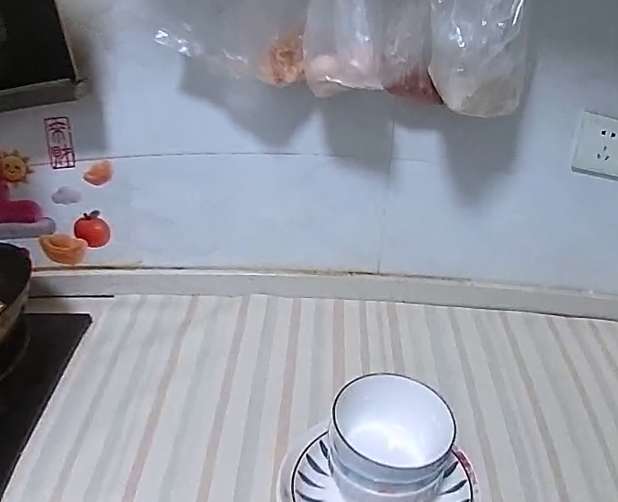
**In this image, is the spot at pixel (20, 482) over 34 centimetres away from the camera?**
Yes.

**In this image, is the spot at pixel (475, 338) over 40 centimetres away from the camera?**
Yes.

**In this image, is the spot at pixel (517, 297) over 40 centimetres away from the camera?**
Yes.

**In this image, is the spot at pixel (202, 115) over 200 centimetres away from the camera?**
No.

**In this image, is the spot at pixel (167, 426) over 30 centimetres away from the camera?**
Yes.

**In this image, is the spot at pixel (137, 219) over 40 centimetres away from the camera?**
Yes.

